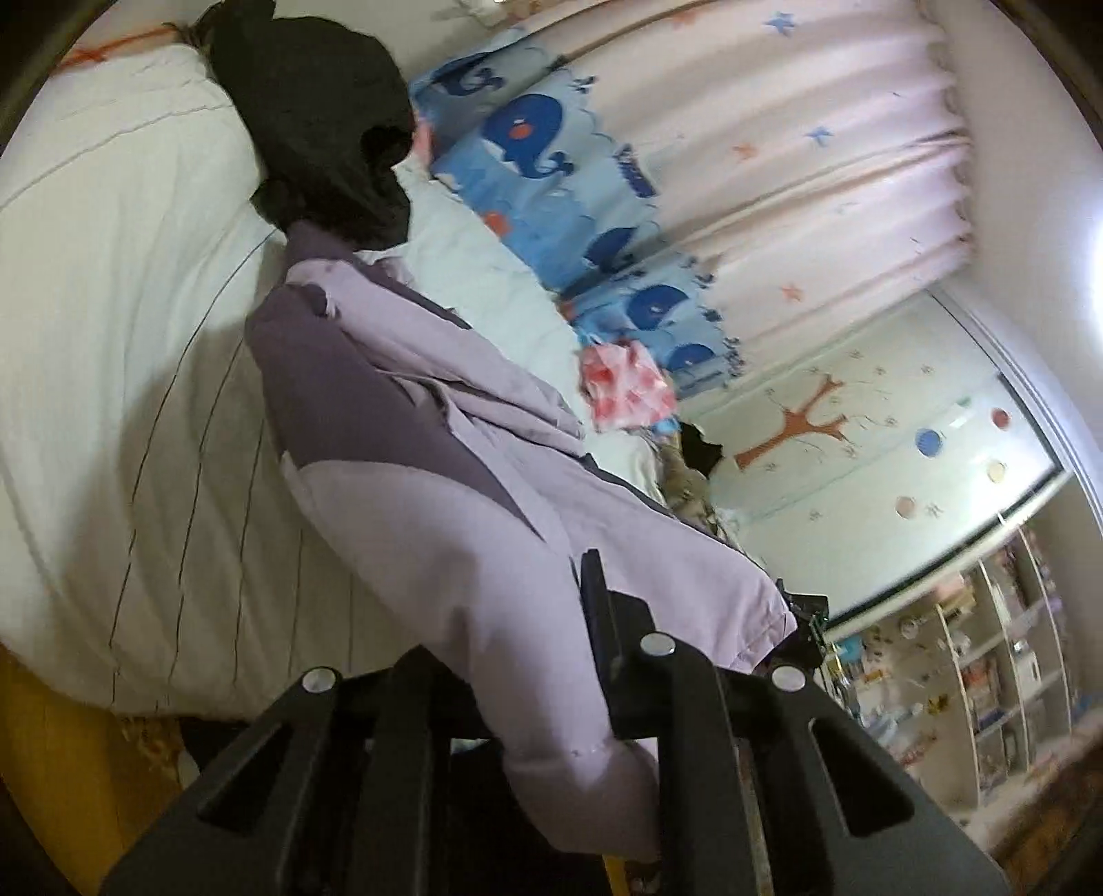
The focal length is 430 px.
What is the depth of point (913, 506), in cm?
121.2
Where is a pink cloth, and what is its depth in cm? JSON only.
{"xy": [620, 386], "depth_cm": 120.8}
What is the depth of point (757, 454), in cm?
175.7
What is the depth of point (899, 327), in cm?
145.6
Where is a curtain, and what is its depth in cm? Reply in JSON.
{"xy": [793, 172], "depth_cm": 98.4}
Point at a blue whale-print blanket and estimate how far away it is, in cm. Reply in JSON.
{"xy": [552, 180], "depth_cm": 99.5}
